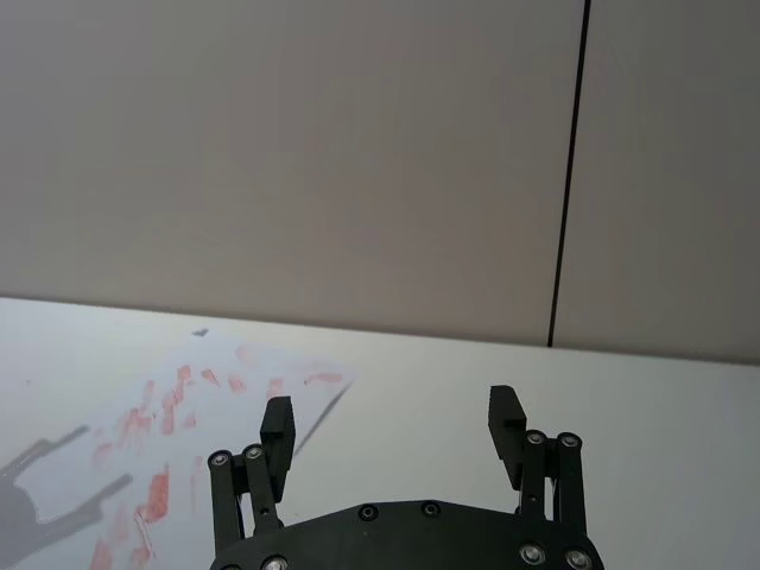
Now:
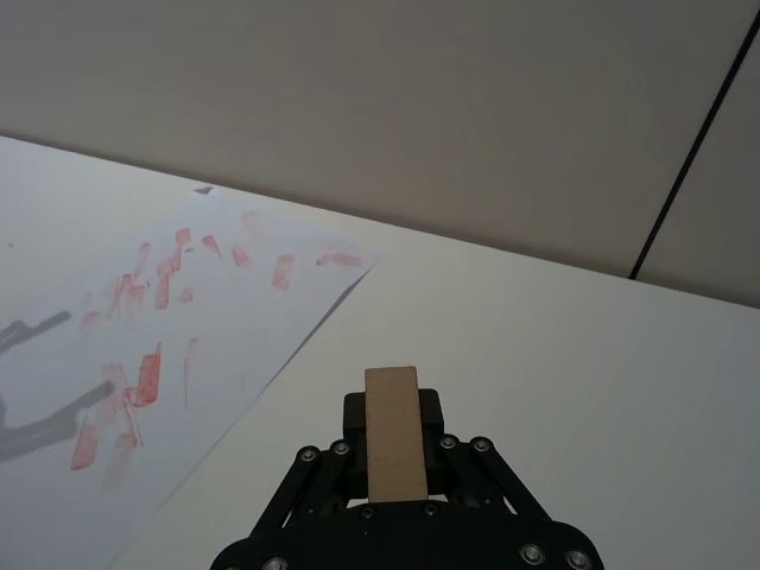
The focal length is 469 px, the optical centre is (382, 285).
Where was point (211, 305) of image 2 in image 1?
[213, 426]
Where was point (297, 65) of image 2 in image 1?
[276, 231]
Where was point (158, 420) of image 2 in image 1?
[170, 528]
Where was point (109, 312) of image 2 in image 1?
[120, 442]
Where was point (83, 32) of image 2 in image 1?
[101, 221]
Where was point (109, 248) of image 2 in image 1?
[117, 390]
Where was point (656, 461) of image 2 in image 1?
hidden
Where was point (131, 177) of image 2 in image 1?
[133, 331]
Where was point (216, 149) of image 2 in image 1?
[208, 302]
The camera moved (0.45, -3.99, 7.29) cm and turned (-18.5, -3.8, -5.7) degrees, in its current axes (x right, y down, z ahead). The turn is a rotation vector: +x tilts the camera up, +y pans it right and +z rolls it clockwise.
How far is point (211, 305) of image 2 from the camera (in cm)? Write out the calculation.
Match in image 1: (213, 426)
Lens distortion: small
Without the rotation = (213, 426) rotated by (18.5, 3.8, 5.7) degrees = (248, 255)
Disparity in y = 255 - 305 = -50 px
Pixels from centre = 255 - 285 = -30 px
Depth = (focal length * move down - pixels from centre * move ahead) / disparity = (469 * (-3.99) - (-30) * 7.29) / (-50) = (-1871.31 - (-218.7)) / (-50) = -1652.61 / (-50) = 33.1 cm
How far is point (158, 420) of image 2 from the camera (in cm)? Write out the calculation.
Match in image 1: (170, 528)
Lens distortion: small
Without the rotation = (170, 528) rotated by (18.5, 3.8, 5.7) degrees = (211, 337)
Disparity in y = 337 - 420 = -83 px
Pixels from centre = 337 - 285 = 52 px
Depth = (focal length * move down - pixels from centre * move ahead) / disparity = (469 * (-3.99) - 52 * 7.29) / (-83) = (-1871.31 - 379.08) / (-83) = -2250.39 / (-83) = 27.1 cm
